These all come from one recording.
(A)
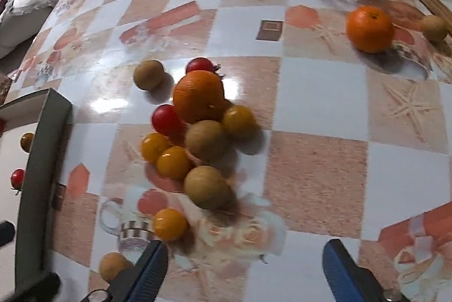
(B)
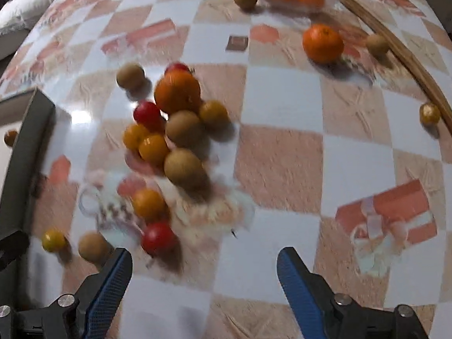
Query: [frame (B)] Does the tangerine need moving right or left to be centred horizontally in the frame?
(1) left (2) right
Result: (2) right
